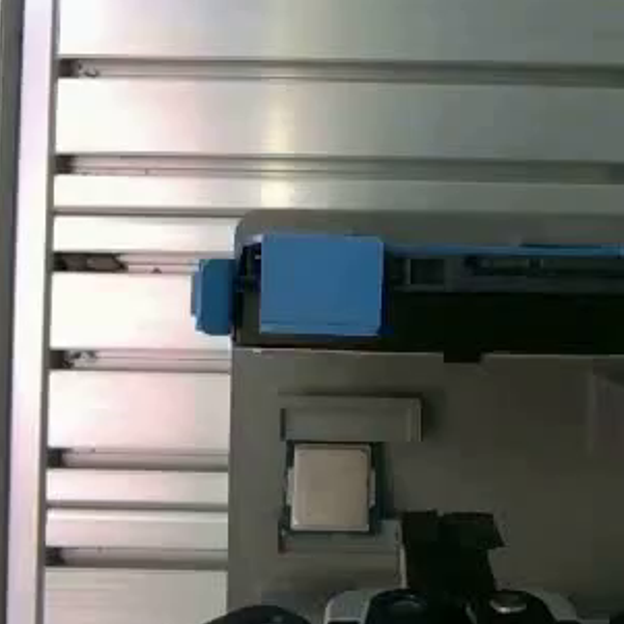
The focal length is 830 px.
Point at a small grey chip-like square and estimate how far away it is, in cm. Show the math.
Pixel: (332, 473)
Edge pixels: (330, 444), (330, 531)
Size in pixels = 531 - 444 = 87 px
Actual size ≈ 3.2 cm
Depth = focal length * actual size / size in pixels = 830 * 3.2 / 87 = 30.5 cm
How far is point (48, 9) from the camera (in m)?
0.34
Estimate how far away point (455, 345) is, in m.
0.18
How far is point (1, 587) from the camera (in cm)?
33.4
